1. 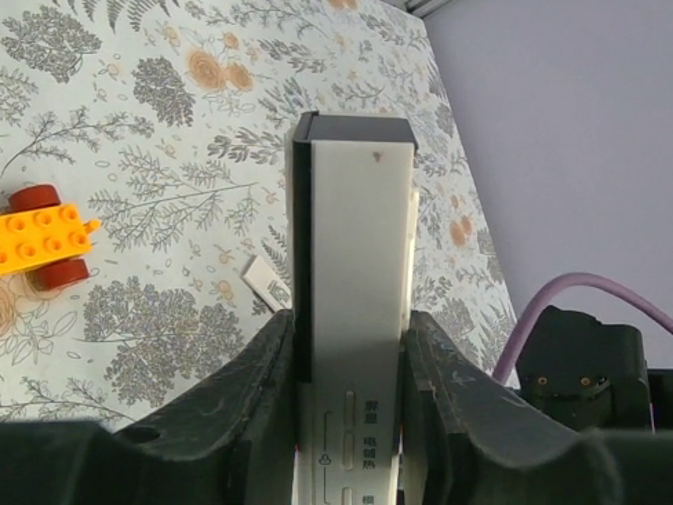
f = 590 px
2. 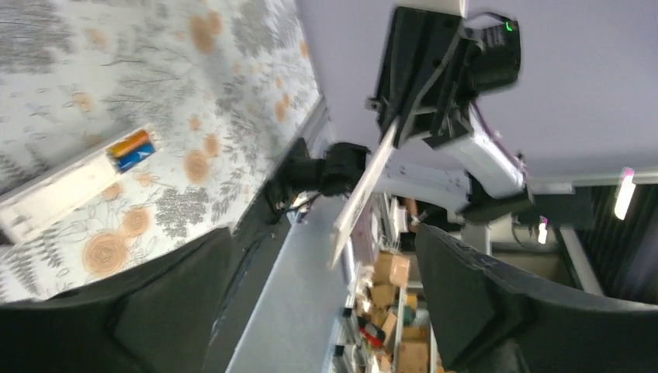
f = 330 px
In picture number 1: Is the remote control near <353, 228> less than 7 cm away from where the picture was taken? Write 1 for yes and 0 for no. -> 0
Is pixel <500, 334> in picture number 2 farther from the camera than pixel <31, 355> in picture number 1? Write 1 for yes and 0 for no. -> 0
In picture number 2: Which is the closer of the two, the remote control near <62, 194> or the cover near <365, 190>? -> the cover
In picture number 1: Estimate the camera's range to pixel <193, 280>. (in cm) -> 46.3 cm
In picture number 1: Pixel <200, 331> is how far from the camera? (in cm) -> 45.4 cm
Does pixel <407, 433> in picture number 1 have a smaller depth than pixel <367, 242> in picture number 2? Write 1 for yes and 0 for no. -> 1
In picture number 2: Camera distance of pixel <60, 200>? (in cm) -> 23.8 cm
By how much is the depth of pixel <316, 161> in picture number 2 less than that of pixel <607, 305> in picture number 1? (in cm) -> 22.3 cm
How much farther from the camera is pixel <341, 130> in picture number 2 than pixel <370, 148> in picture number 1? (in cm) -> 82.0 cm
